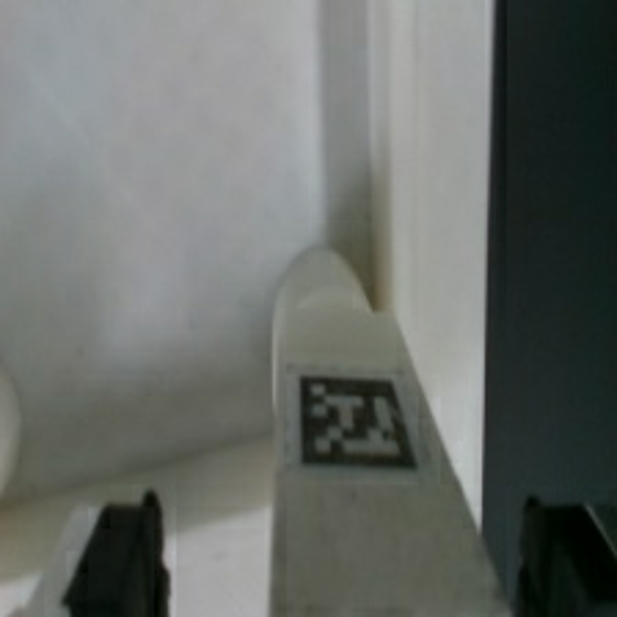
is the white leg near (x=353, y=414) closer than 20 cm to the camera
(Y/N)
Y
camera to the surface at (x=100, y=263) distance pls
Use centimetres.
13.6 cm
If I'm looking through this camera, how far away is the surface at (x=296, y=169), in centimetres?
13.8 cm
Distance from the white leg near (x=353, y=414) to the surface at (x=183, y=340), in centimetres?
7.7 cm
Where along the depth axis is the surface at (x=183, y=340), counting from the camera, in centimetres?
14.3 cm
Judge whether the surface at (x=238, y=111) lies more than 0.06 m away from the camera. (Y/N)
Y
